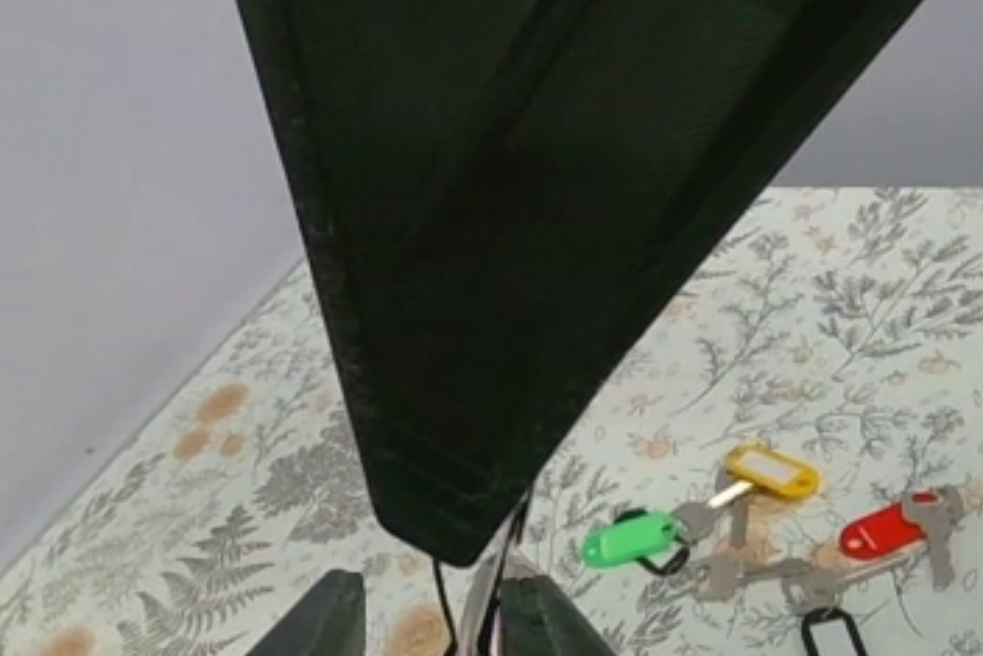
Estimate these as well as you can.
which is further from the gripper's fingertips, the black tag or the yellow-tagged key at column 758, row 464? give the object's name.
the yellow-tagged key
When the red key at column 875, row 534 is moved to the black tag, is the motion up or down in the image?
down
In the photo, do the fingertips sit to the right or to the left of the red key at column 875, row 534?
left
